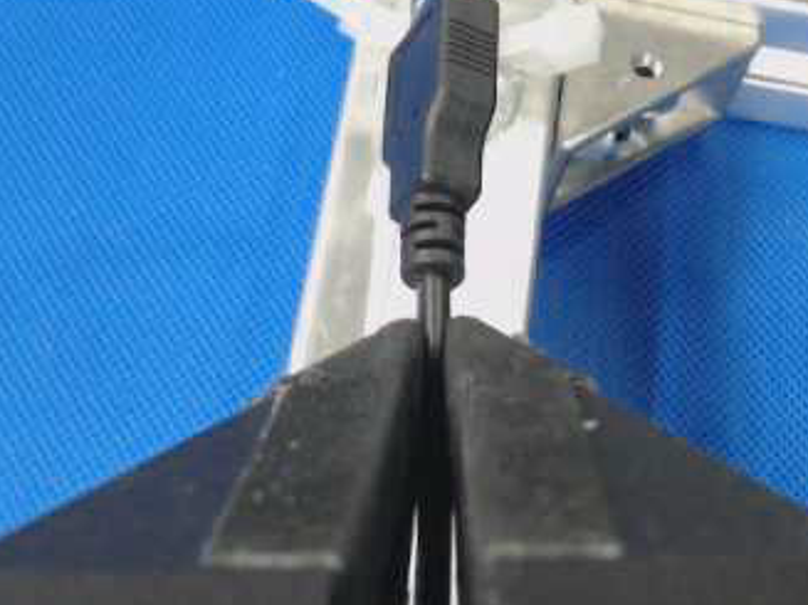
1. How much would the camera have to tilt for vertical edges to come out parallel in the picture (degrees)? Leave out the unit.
60
